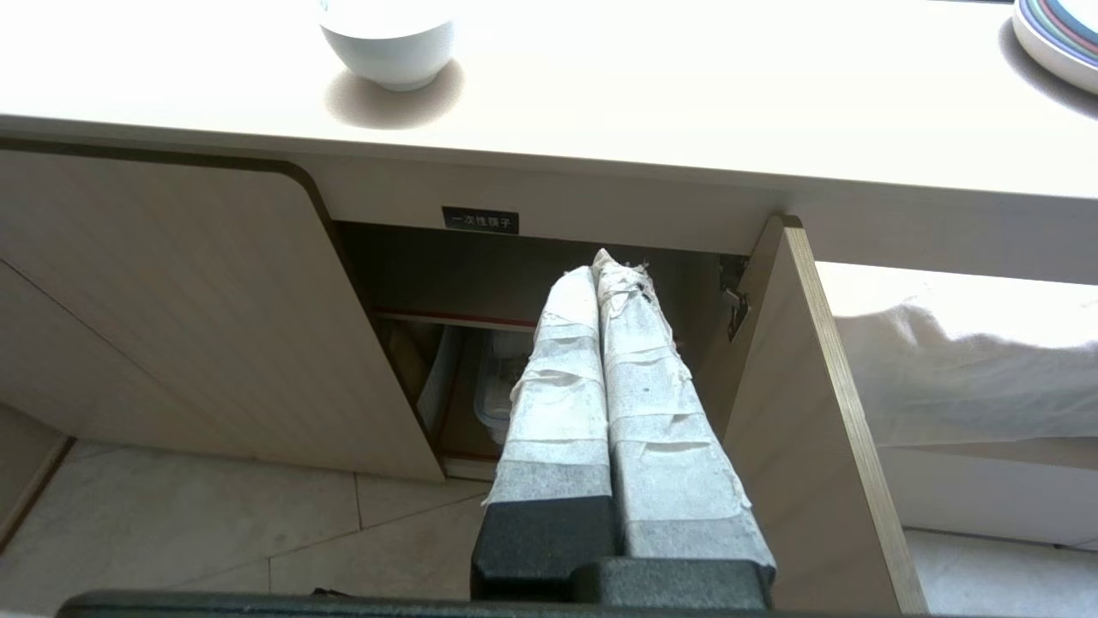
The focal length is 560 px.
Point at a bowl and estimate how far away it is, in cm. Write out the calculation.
Location: (371, 45)
Endpoints: (330, 45), (451, 45)
Apparent size = 451 - 330 = 121 px
True size ≈ 8.9 cm
Depth = focal length * true size / apparent size = 560 * 8.9 / 121 = 41.2 cm
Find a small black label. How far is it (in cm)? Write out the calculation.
Location: (474, 220)
Endpoints: (443, 216), (518, 224)
Apparent size = sqrt((518 - 443)^2 + (224 - 216)^2) = 75 px
True size ≈ 6.9 cm
Depth = focal length * true size / apparent size = 560 * 6.9 / 75 = 51.5 cm
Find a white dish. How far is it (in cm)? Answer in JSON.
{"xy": [1069, 67], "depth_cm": 48.3}
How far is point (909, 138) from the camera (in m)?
0.450
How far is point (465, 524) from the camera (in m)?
1.151
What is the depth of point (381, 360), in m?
0.709
